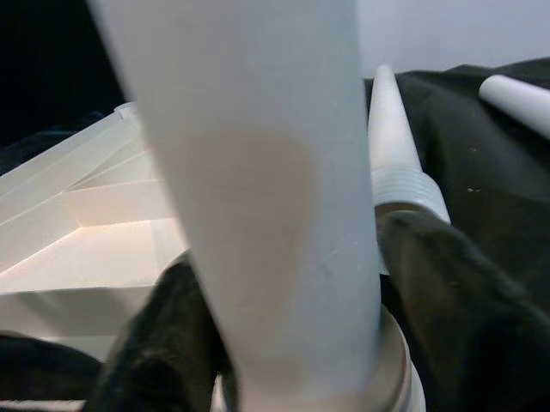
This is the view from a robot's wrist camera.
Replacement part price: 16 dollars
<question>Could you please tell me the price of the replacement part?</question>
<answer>16 dollars</answer>
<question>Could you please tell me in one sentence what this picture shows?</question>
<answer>A close-up of a pale, tapered, leg-like piece between dark gripper fingers, with a white compartmented object on the left and more white pieces on black material to the right.</answer>
<question>What's the camera's distance to the spot at [355, 298]? Tell me briefly.</question>
<answer>I'd say 66 mm.</answer>
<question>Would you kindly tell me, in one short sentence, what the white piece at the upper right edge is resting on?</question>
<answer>It is resting on black, wrinkled material.</answer>
<question>Need depth of the leg seen at [258, 197] from the camera. Tell me briefly.</question>
<answer>Approximately 54 mm.</answer>
<question>Distance, the spot at [325, 190] to the spot at [462, 238]? Tell me briefly.</question>
<answer>I get 35 mm.</answer>
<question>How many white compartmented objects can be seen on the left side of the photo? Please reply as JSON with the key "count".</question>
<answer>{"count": 1}</answer>
<question>So how far is the spot at [390, 351] from the leg seen at [258, 197]? Tell me briefly.</question>
<answer>Roughly 52 mm.</answer>
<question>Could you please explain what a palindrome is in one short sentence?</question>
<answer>A palindrome is a word or phrase that reads the same forwards and backwards.</answer>
